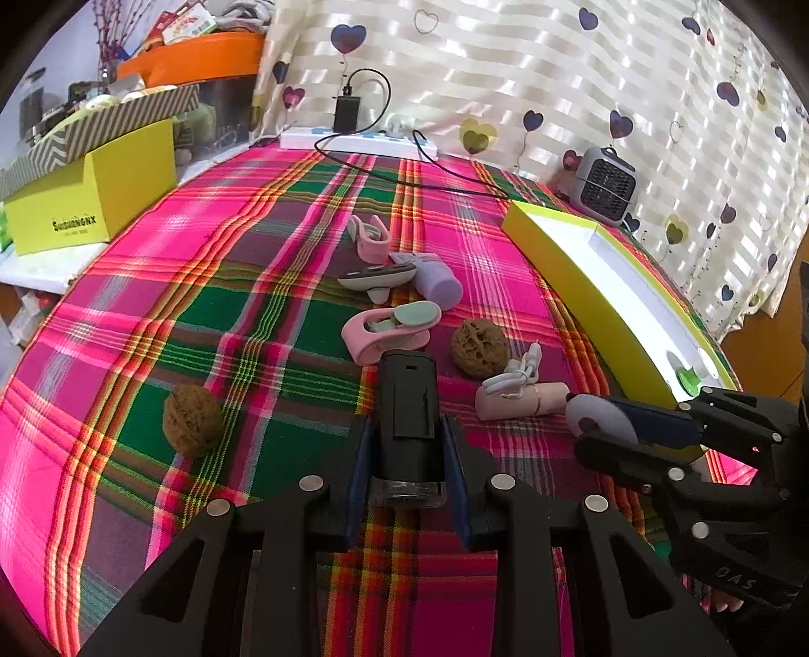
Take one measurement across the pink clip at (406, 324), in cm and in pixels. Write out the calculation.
Actual size ≈ 5.0 cm
Edges: (345, 345), (441, 313)
Size in pixels = √((441 − 345)² + (345 − 313)²) = 101 px
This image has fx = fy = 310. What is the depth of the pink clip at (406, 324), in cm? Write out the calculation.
Depth = focal length × actual size ÷ size in pixels = 310 × 5.0 ÷ 101 = 15.3 cm
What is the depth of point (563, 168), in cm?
49.8
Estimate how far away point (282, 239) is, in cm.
21.4
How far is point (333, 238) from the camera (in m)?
0.226
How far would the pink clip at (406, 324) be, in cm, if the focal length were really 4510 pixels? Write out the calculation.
Depth = focal length × actual size ÷ size in pixels = 4510 × 5.0 ÷ 101 = 223.3 cm
